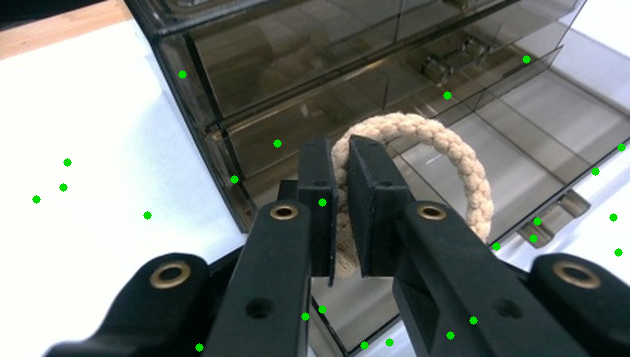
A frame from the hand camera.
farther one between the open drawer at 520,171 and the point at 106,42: point at 106,42
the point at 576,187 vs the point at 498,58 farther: point at 498,58
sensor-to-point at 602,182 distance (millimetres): 168
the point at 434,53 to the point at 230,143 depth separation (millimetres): 33
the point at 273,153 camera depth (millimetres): 128
